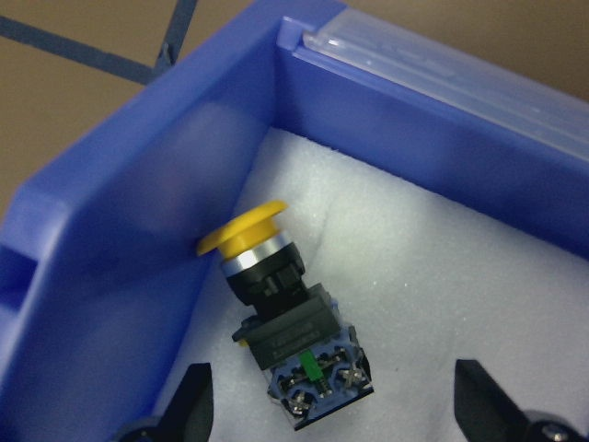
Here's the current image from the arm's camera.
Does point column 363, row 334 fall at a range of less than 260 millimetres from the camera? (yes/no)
Yes
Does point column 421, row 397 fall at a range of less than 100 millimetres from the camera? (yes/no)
No
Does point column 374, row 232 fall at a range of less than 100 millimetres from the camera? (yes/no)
No
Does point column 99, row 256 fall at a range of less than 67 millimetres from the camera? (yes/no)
No
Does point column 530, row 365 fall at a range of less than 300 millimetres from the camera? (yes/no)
Yes
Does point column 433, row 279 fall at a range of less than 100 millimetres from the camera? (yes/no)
No
